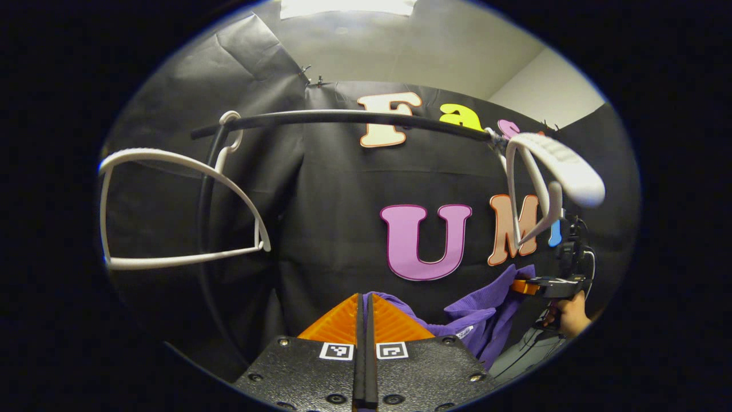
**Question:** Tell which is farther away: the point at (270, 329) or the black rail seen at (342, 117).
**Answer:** the point at (270, 329)

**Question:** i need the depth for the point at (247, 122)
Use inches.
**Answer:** 6.1 inches

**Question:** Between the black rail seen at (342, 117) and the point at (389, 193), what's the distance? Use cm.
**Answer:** 41.5 centimeters

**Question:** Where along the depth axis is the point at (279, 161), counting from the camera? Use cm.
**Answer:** 46.5 centimeters

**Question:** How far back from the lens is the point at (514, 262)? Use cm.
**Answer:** 51.3 centimeters

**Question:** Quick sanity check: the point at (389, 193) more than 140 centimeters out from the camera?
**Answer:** no

